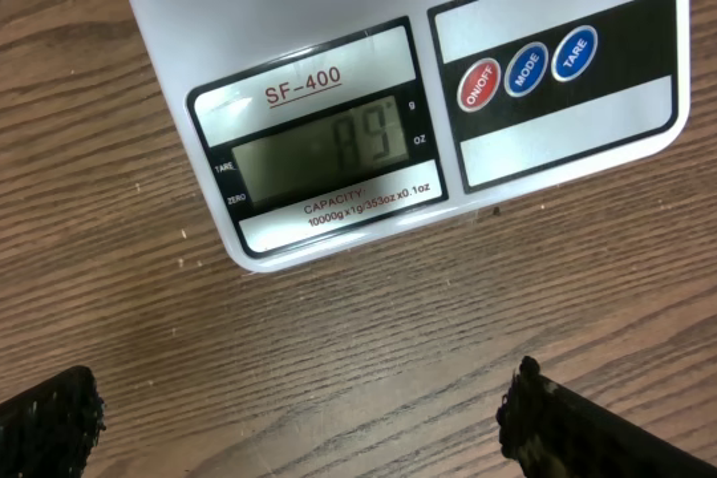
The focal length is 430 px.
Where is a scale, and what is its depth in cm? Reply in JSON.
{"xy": [379, 114], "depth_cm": 12.9}
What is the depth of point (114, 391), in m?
0.169
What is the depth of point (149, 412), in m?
0.171
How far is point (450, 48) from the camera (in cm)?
12.4
